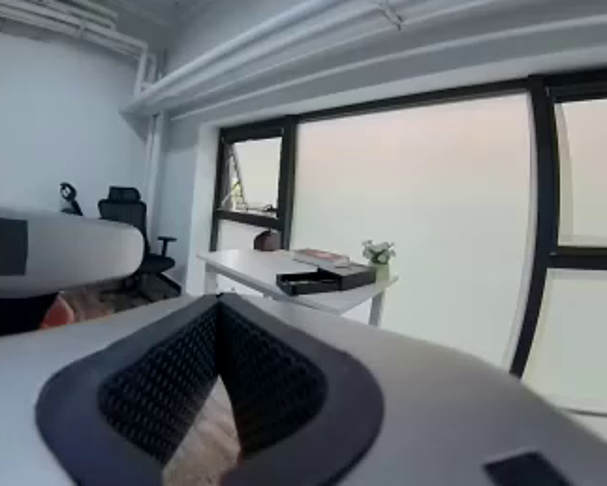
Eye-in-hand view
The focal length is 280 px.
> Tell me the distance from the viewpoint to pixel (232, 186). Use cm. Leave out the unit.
272.1
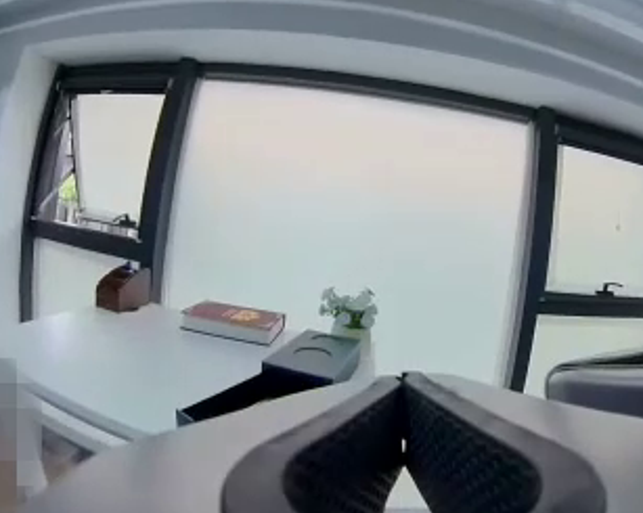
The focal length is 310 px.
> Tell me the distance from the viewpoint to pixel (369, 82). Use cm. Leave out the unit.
121.9
